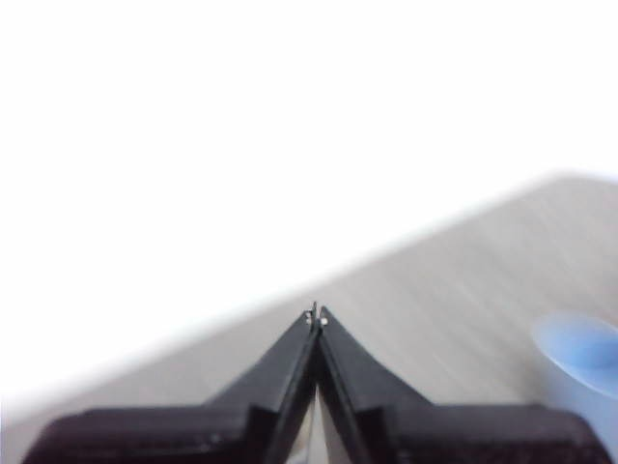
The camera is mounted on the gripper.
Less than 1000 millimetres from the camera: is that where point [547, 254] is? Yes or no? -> yes
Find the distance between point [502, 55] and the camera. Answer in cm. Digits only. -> 88.0
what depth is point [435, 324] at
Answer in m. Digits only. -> 0.662
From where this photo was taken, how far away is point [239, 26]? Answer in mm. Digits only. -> 636
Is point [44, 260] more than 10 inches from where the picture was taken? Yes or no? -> yes
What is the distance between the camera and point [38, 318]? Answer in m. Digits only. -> 0.653
